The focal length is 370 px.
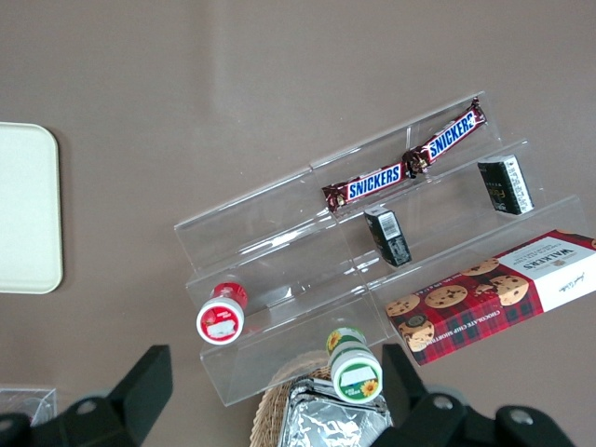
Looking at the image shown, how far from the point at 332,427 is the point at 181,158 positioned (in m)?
0.458

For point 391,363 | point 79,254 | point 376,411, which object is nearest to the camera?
point 391,363

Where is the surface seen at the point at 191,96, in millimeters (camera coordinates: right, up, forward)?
(-170, 188, 560)

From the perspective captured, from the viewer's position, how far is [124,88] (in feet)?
1.816

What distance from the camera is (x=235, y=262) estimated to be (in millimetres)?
577

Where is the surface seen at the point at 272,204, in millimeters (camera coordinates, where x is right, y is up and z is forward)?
(-49, 26, 580)

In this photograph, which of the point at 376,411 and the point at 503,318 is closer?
the point at 503,318

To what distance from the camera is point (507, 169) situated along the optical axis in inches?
18.29

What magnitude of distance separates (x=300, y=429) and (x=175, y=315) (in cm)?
25.8

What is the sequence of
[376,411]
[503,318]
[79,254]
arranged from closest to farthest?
[503,318], [376,411], [79,254]

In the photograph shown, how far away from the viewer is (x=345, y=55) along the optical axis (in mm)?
563

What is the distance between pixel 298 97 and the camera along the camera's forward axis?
1.858 feet

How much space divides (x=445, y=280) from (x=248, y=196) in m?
0.309

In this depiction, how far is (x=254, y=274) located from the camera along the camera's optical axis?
596 millimetres

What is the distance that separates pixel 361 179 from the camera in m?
0.508

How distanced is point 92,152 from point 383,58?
463 millimetres

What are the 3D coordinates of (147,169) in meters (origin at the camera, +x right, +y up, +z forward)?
(-0.239, 0.078, 0.566)

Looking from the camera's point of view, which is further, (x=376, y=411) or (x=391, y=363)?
(x=376, y=411)

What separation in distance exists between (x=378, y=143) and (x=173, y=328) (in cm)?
44.1

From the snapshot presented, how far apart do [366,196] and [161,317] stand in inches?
14.82

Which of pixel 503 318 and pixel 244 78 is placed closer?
pixel 503 318

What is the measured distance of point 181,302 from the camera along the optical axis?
23.40 inches

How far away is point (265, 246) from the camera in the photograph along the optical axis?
58.3 centimetres
